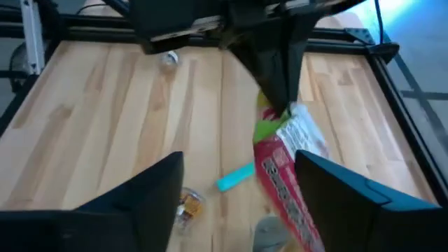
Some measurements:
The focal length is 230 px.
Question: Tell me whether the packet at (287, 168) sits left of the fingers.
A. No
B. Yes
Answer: A. No

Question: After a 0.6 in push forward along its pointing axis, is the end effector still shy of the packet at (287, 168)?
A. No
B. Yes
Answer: B. Yes

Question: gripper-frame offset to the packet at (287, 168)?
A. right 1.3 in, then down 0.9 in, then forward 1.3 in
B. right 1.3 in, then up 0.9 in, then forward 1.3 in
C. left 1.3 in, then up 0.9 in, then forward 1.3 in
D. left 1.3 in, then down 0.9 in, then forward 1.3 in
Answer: A. right 1.3 in, then down 0.9 in, then forward 1.3 in

